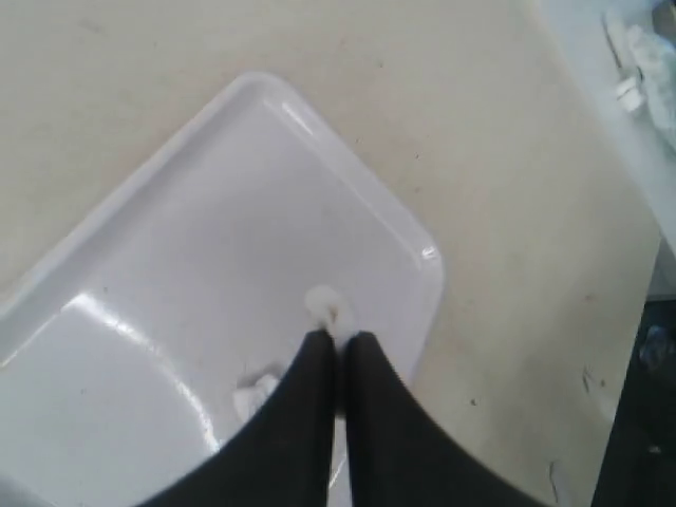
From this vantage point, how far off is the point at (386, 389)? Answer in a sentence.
The distance between the lens and the point at (386, 389) is 89mm.
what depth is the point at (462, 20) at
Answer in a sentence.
From where the picture was taken, the point at (462, 20) is about 503mm away.
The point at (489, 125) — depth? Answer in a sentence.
From the viewpoint of this photo, the point at (489, 125) is 477mm away.
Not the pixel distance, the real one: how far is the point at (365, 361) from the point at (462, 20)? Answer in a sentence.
Taking depth into account, the point at (365, 361) and the point at (462, 20) are 477mm apart.
